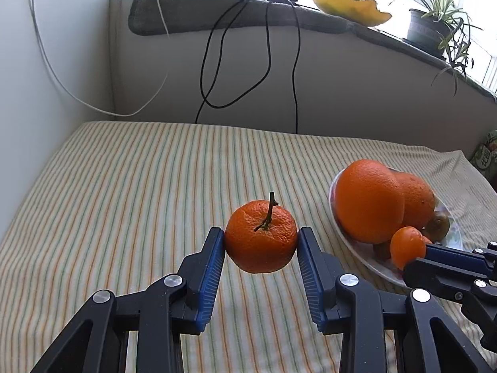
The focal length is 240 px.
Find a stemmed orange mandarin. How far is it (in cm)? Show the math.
Pixel: (261, 242)
Edges: (227, 253), (295, 221)
Span in pixels = √((295 - 227)² + (253 - 221)²) = 75 px
True span ≈ 3.6 cm
Distance = focal length · true span / span in pixels = 240 · 3.6 / 75 = 11.5 cm
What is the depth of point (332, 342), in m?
0.148
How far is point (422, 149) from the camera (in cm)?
42.5
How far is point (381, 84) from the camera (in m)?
0.491
